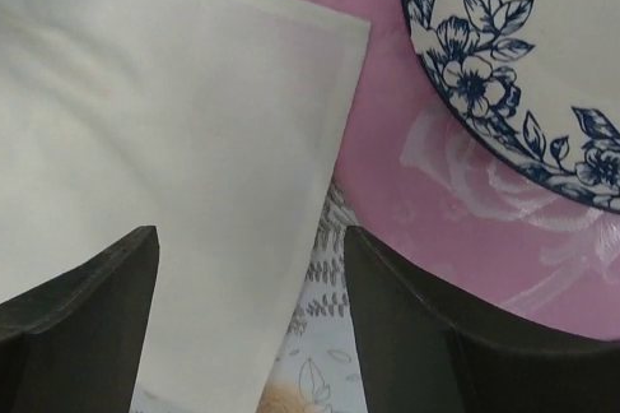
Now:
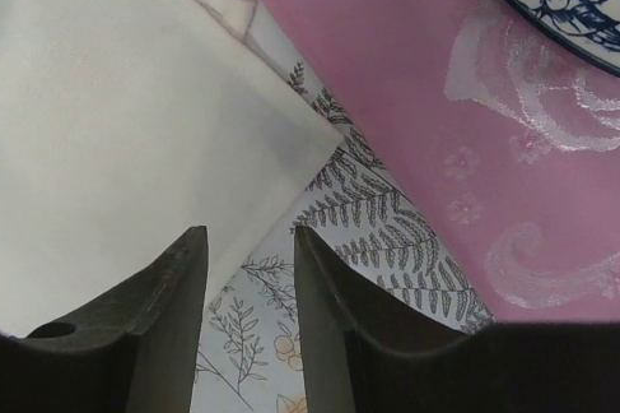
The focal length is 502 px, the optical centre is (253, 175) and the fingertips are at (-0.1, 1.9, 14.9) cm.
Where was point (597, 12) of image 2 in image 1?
[504, 123]
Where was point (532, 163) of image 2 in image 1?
[454, 221]
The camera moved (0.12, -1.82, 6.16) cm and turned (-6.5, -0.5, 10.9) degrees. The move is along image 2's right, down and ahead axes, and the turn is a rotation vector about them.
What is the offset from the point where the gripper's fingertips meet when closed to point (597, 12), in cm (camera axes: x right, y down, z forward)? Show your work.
Same point in image 1: (504, 123)
Lens distortion: small
With the camera's turn undone = (504, 123) rotated by (6.5, 0.5, -10.9) degrees = (495, 16)
Shift in x = 495 − 597 = -102 px
Pixels from centre = 495 − 253 = 242 px
Depth = (focal length × move right − pixels from centre × move ahead) ÷ shift = (502 × 0.12 − 242 × 6.16) ÷ (-102) = (60.24 − 1490.72) ÷ (-102) = -1430.48 ÷ (-102) = 14.0 cm
Right of the camera = (x − centre x) × depth ÷ focal length = (597 − 253) × 14.0 ÷ 502 = 9.6 cm
Down from the camera = (y − centre y) × depth ÷ focal length = (12 − 175) × 14.0 ÷ 502 = -4.5 cm
From the fingertips = (right, down, depth) − fingertips = (9.6, -4.5, 14.0) − (-0.1, 1.9, 14.9) = (9.7, -6.4, -0.9) cm
Between the fingers? no
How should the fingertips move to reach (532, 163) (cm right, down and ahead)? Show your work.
Same point in image 1: (454, 221)
Lens distortion: small
With the camera's turn undone = (454, 221) rotated by (6.5, 0.5, -10.9) degrees = (459, 125)
Shift in x = 459 − 532 = -73 px
Pixels from centre = 459 − 253 = 206 px
Depth = (focal length × move right − pixels from centre × move ahead) ÷ shift = (502 × 0.12 − 206 × 6.16) ÷ (-73) = (60.24 − 1268.96) ÷ (-73) = -1208.72 ÷ (-73) = 16.6 cm
Right of the camera = (x − centre x) × depth ÷ focal length = (532 − 253) × 16.6 ÷ 502 = 9.2 cm
Down from the camera = (y − centre y) × depth ÷ focal length = (163 − 175) × 16.6 ÷ 502 = -0.4 cm
From the fingertips = (right, down, depth) − fingertips = (9.2, -0.4, 16.6) − (-0.1, 1.9, 14.9) = (9.3, -2.3, 1.7) cm
Between the fingers? no
